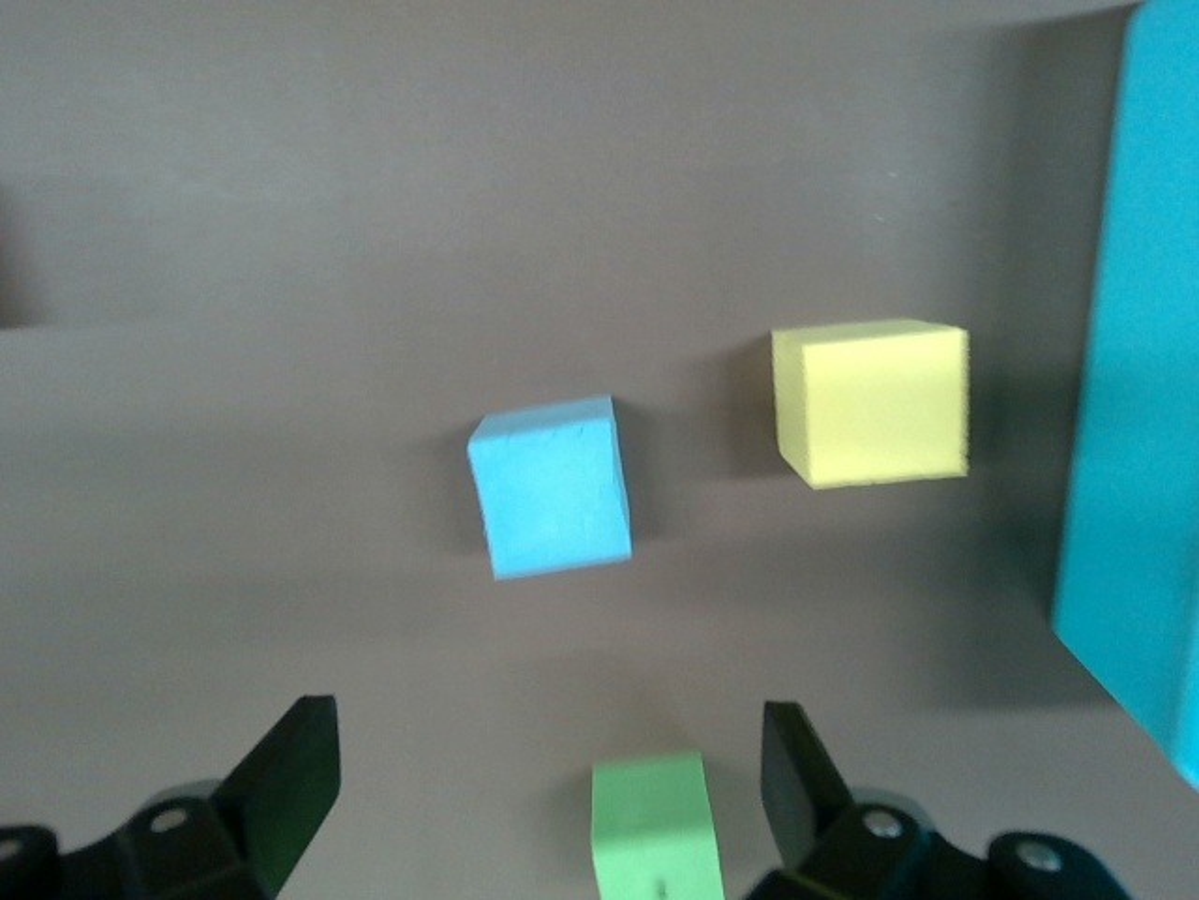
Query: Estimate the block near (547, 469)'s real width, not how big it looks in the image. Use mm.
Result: Around 61 mm.
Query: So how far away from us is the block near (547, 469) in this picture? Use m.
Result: Around 0.303 m.
